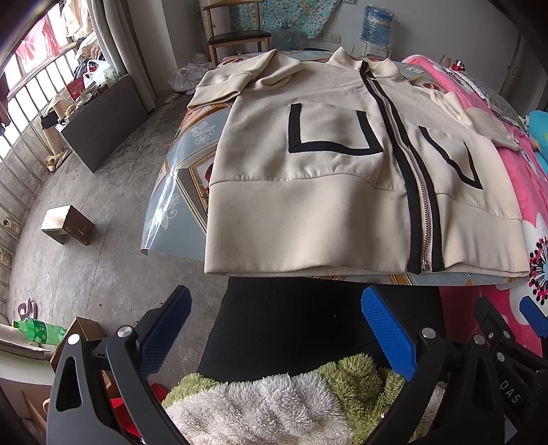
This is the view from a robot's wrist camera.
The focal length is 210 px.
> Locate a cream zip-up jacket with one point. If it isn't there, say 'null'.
(325, 164)
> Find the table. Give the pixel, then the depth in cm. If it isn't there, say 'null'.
(185, 178), 23.7 cm
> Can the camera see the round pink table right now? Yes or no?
No
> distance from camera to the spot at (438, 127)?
27.0 cm
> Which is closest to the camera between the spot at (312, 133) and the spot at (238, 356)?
The spot at (238, 356)
